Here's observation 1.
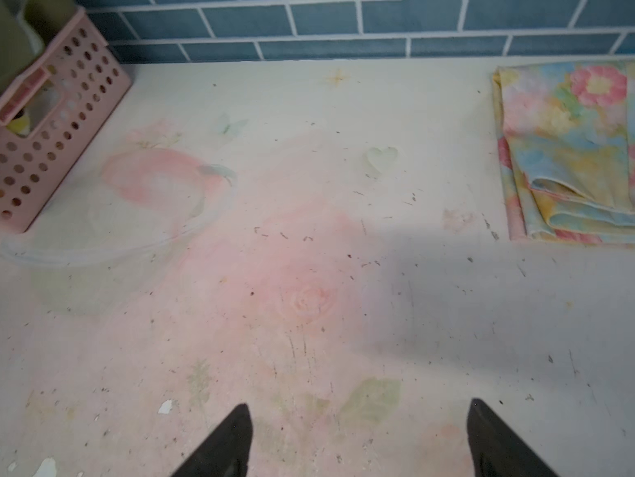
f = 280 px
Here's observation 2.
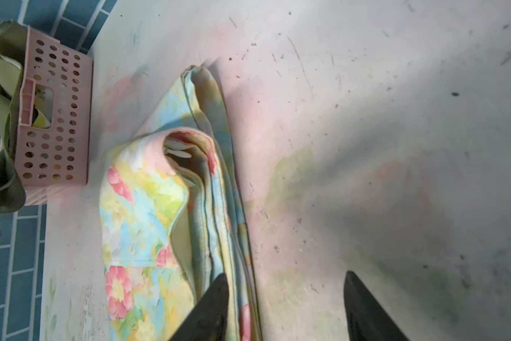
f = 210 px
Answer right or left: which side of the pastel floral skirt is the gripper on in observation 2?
Right

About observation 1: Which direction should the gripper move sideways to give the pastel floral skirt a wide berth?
Left

